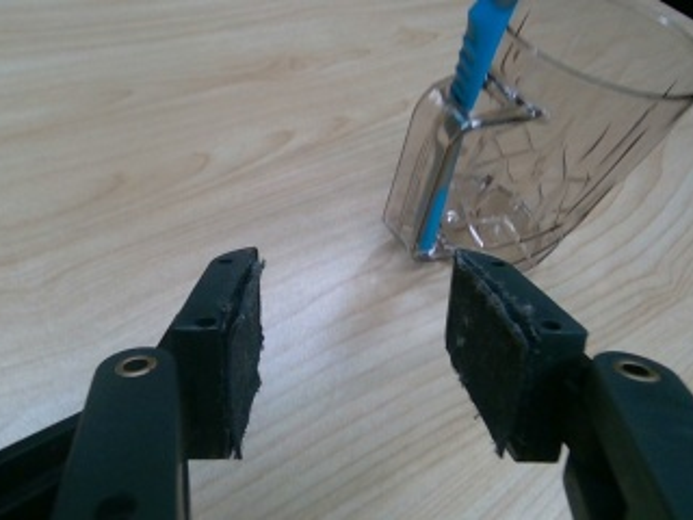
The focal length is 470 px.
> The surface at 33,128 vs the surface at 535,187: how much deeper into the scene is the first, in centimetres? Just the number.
4.1
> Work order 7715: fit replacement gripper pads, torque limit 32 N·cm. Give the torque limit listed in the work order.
The torque limit listed is 32 N·cm.
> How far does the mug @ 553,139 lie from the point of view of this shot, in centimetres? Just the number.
16.2
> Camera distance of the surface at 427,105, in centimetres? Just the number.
15.6
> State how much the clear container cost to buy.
I can't tell the container's price from a photo.
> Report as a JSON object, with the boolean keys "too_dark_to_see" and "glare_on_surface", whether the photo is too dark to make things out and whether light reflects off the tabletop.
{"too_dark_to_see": false, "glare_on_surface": true}
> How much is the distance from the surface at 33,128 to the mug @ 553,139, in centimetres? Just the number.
23.2
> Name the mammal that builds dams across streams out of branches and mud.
The beaver
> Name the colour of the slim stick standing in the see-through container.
Bright blue
